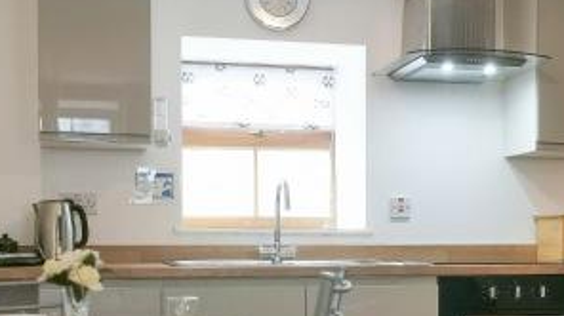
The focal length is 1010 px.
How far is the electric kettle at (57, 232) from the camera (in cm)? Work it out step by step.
Edges: (54, 198), (54, 257)
Physical span: about 22.4 cm
Span in the image = 257 - 198 = 59 px
Depth = focal length * physical span / span in the image = 1010 * 22.4 / 59 = 383.5 cm
